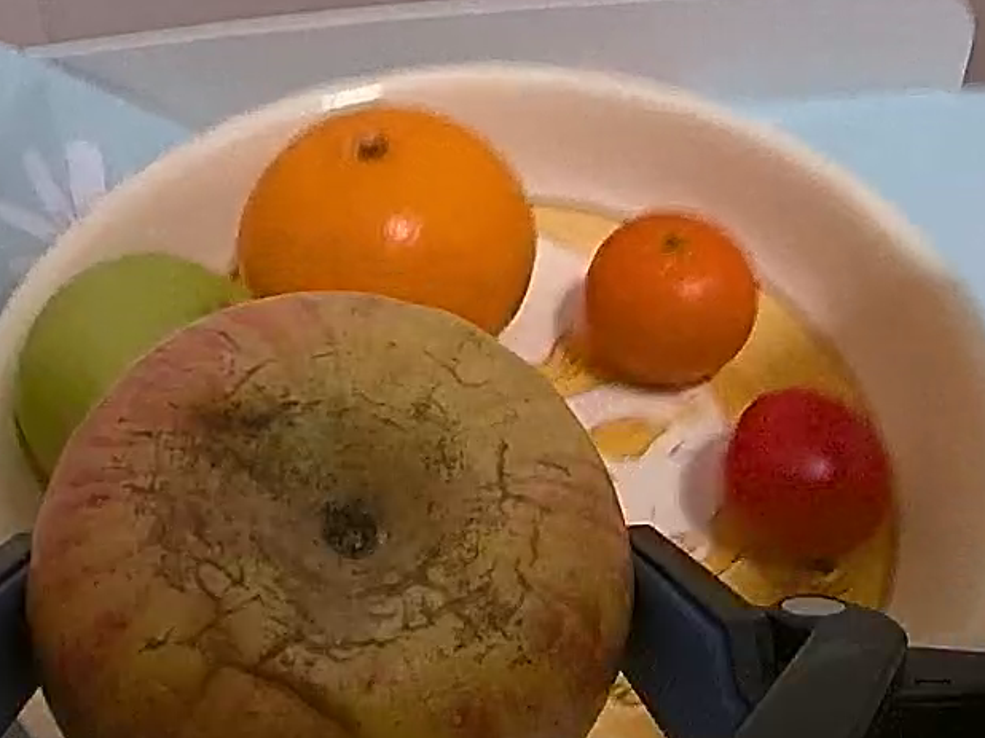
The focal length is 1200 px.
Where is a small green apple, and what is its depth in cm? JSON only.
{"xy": [113, 311], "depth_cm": 21.0}
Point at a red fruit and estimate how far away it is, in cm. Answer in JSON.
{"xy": [805, 477], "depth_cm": 20.0}
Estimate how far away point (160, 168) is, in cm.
27.3
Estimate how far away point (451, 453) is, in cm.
12.4
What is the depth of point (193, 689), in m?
0.110
